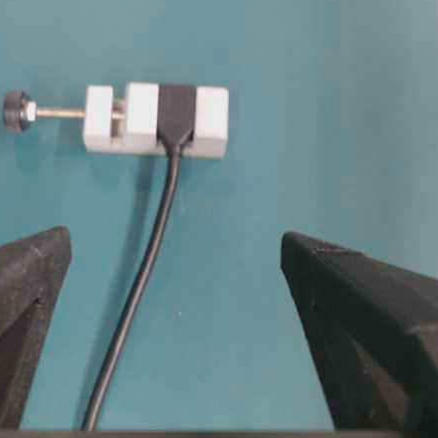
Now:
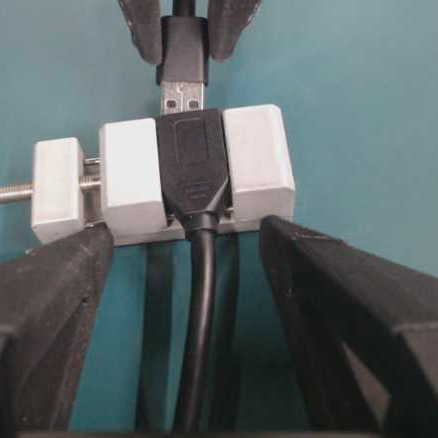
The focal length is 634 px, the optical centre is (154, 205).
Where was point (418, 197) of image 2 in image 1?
[272, 127]
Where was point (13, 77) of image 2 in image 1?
[60, 37]
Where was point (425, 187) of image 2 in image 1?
[276, 123]
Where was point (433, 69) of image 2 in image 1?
[292, 60]
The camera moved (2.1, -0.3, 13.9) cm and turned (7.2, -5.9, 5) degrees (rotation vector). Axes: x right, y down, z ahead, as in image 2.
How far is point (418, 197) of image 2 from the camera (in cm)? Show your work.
In image 1: (272, 127)
Lens distortion: small
Corrected for the turn = (272, 127) rotated by (-7.2, 5.9, -5) degrees = (336, 193)
Parallax in x = 336 − 418 = -82 px
Pixels from centre = 336 − 154 = 182 px
Depth = (focal length × move right − pixels from centre × move ahead) / parallax = (634 × 2.1 − 182 × 13.9) / (-82) = (1331.4 − 2529.8) / (-82) = -1198.4 / (-82) = 14.6 cm
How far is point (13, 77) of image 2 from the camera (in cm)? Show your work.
In image 1: (60, 37)
Lens distortion: small
Corrected for the turn = (60, 37) rotated by (-7.2, 5.9, -5) degrees = (117, 127)
Parallax in x = 117 − 13 = 104 px
Pixels from centre = 117 − 154 = -37 px
Depth = (focal length × move right − pixels from centre × move ahead) / parallax = (634 × 2.1 − (-37) × 13.9) / 104 = (1331.4 − (-514.3)) / 104 = 1845.7 / 104 = 17.7 cm
